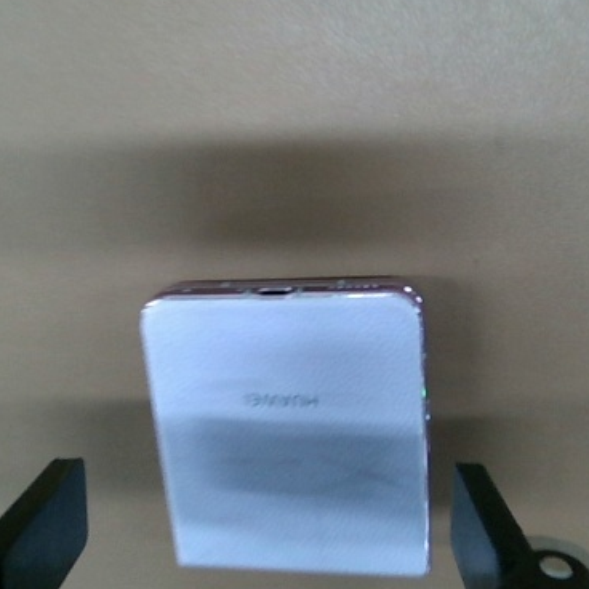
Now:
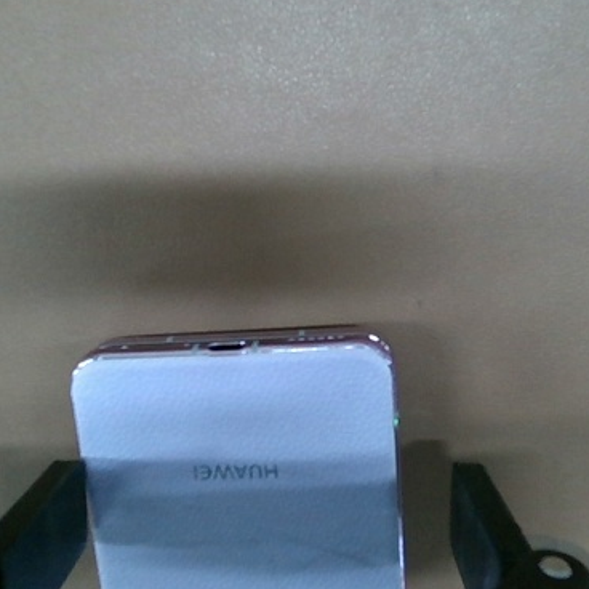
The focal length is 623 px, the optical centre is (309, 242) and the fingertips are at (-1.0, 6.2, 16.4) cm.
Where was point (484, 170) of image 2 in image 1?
[543, 141]
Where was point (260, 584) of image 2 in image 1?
[300, 502]
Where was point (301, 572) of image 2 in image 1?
[336, 491]
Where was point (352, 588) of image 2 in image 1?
[383, 513]
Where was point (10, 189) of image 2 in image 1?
[117, 144]
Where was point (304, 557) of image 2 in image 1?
[340, 477]
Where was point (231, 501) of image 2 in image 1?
[277, 425]
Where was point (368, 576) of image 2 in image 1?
[396, 498]
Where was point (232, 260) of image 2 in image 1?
[307, 215]
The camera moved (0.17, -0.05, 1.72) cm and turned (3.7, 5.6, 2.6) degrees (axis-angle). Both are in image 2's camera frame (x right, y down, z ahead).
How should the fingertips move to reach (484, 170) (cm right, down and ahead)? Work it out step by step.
In image 1: (543, 141)
Lens distortion: small, but the parallax is too slight for a reliable depth
Depth by eye ≈ 14.7 cm
Right of the camera = (x − centre x) × depth ÷ focal length = (484 − 309) × 14.7 ÷ 623 = 4.1 cm
Down from the camera = (y − centre y) × depth ÷ focal length = (170 − 242) × 14.7 ÷ 623 = -1.7 cm
Offset = (right, down, depth) − fingertips = (4.1, -1.7, 14.7) − (-1.0, 6.2, 16.4) = (5.1, -7.9, -1.7) cm
Would the fingertips close on that exact spot? no
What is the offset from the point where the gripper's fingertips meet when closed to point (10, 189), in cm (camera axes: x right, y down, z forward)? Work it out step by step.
In image 1: (117, 144)
Lens distortion: small
With the camera's turn undone = (117, 144) rotated by (-3.7, -5.6, -2.6) degrees = (46, 193)
Disparity in x = 46 − 10 = 36 px
Pixels from centre = 46 − 309 = -263 px
Depth = (focal length × move right − pixels from centre × move ahead) ÷ disparity = (623 × 0.17 − (-263) × 1.72) ÷ 36 = (105.91 − (-452.36)) ÷ 36 = 558.27 ÷ 36 = 15.5 cm
Right of the camera = (x − centre x) × depth ÷ focal length = (10 − 309) × 15.5 ÷ 623 = -7.4 cm
Down from the camera = (y − centre y) × depth ÷ focal length = (189 − 242) × 15.5 ÷ 623 = -1.3 cm
Offset = (right, down, depth) − fingertips = (-7.4, -1.3, 15.5) − (-1.0, 6.2, 16.4) = (-6.4, -7.5, -0.9) cm
Would the fingertips close on that exact spot? no
